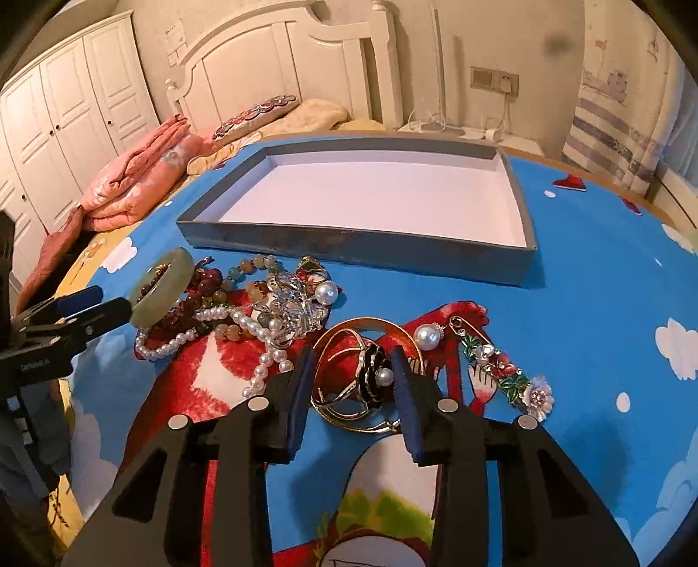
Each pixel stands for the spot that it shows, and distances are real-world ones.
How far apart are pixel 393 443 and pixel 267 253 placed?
162mm

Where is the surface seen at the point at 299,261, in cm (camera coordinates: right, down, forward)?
(-3.7, -2.0, 19.2)

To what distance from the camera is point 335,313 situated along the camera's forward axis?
0.158m

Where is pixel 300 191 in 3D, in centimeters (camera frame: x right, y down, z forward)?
(-5.2, -10.0, 26.3)

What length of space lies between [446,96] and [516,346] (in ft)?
3.303

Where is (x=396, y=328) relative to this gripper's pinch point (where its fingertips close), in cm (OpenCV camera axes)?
(2.3, -1.5, 1.1)

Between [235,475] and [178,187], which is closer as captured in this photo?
[235,475]

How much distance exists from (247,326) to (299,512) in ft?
0.346

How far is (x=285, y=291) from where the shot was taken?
0.156 m

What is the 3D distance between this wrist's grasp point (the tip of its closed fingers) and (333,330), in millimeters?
23

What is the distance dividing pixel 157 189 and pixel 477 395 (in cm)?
116.8

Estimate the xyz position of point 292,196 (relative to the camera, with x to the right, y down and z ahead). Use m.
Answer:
(-0.059, -0.093, 0.258)

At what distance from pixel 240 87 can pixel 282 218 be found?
1.347 meters

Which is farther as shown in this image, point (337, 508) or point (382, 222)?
point (382, 222)

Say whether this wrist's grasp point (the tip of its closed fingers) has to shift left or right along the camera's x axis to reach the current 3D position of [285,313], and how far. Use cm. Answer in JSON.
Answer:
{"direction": "left", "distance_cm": 3.8}

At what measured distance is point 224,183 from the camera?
10.39 inches

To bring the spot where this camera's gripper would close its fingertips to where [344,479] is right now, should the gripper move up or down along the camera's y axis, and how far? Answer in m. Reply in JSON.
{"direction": "down", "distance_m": 0.048}

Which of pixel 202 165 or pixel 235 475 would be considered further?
pixel 202 165

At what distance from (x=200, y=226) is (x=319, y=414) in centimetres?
18.3

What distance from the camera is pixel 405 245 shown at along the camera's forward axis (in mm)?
154

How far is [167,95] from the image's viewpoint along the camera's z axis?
1.182 m

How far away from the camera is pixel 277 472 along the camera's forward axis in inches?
4.00

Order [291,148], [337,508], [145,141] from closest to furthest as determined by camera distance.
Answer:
1. [337,508]
2. [291,148]
3. [145,141]

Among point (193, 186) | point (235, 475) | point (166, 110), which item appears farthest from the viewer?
point (166, 110)

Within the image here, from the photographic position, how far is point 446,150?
24.8cm

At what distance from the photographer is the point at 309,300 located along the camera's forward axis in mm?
158

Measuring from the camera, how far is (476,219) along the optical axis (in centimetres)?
19.4
